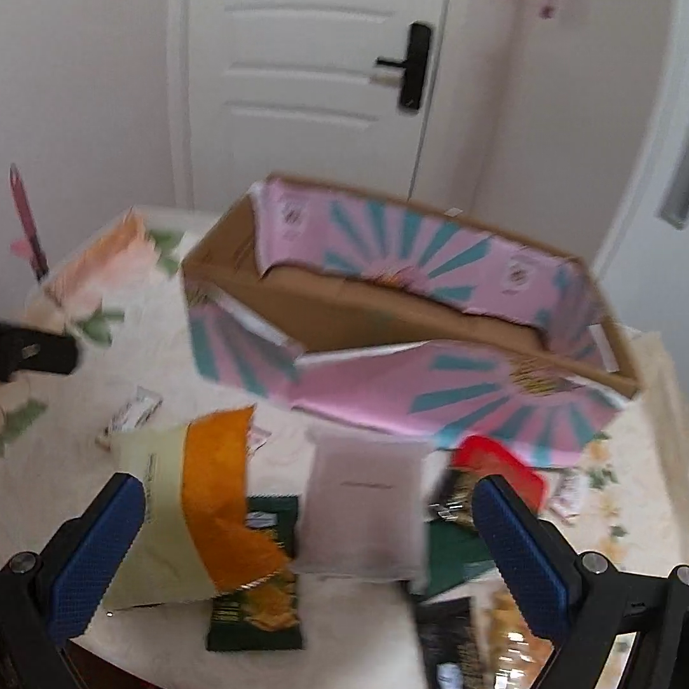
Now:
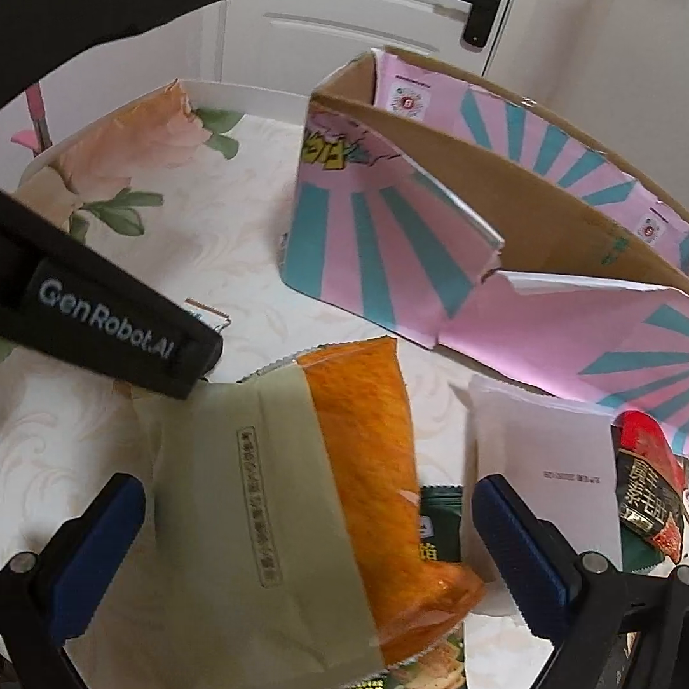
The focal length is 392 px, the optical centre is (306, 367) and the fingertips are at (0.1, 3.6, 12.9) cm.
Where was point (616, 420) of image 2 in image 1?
[459, 444]
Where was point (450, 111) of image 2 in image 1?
[324, 218]
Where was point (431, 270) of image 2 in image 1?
[270, 360]
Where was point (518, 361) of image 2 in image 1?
[357, 410]
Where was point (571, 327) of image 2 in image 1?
[376, 382]
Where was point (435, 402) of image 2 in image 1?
[291, 443]
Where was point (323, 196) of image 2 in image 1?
[201, 322]
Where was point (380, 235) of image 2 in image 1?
[235, 343]
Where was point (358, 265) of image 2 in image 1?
[232, 361]
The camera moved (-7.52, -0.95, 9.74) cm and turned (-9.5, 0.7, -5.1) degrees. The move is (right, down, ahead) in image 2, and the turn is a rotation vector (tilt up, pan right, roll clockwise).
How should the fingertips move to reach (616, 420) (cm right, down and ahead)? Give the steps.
In image 1: (459, 444)
Lens distortion: too large to triangulate
Depth: about 17.1 cm
Right of the camera: about 17.8 cm
Down from the camera: about 3.0 cm
Offset = (right, down, depth) - fingertips = (17.8, 3.0, 17.1) - (0.1, 3.6, 12.9) = (17.7, -0.6, 4.2) cm
Between the fingers? no
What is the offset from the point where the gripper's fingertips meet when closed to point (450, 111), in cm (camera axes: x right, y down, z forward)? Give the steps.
In image 1: (324, 218)
Lens distortion: too large to triangulate
Depth: about 22.3 cm
Right of the camera: about 10.3 cm
Down from the camera: about -18.4 cm
Offset = (right, down, depth) - fingertips = (10.3, -18.4, 22.3) - (0.1, 3.6, 12.9) = (10.2, -22.0, 9.4) cm
Between the fingers? no
